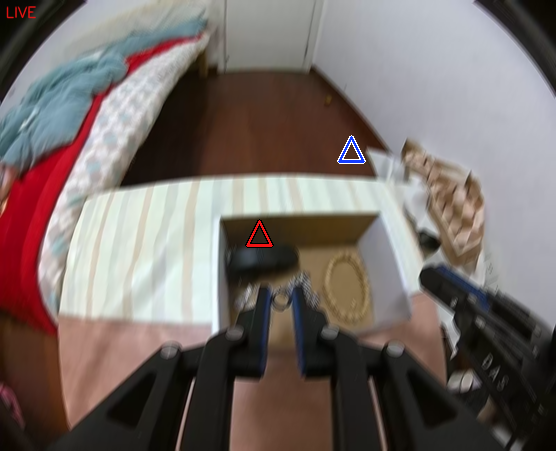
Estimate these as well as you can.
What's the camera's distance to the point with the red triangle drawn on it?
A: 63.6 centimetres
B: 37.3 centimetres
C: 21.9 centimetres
C: 21.9 centimetres
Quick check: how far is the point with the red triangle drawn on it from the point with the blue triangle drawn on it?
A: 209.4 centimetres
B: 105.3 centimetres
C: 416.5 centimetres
B: 105.3 centimetres
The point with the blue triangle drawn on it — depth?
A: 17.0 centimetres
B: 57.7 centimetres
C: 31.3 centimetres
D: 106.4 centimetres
D: 106.4 centimetres
